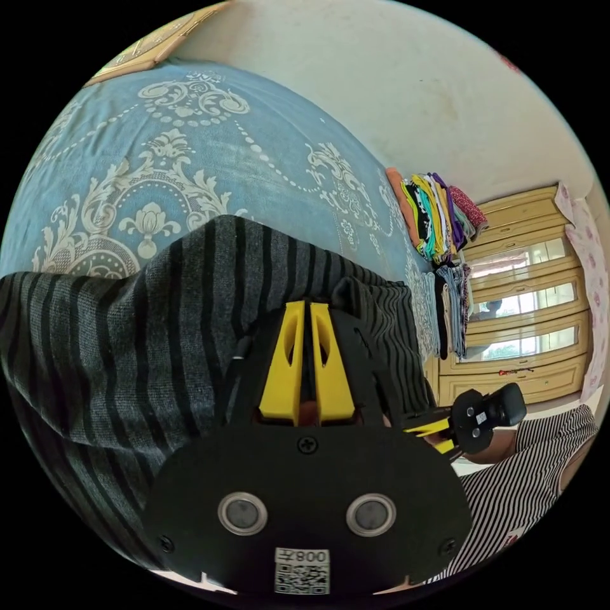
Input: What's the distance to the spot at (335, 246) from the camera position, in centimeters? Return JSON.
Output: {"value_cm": 30.4}
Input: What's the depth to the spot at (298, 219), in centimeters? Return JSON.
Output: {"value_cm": 25.3}
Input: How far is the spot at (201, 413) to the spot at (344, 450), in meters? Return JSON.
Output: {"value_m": 0.120}
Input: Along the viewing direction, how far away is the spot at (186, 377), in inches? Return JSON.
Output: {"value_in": 4.4}
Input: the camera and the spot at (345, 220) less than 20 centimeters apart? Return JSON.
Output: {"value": false}
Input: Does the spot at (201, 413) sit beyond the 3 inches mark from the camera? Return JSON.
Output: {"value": true}
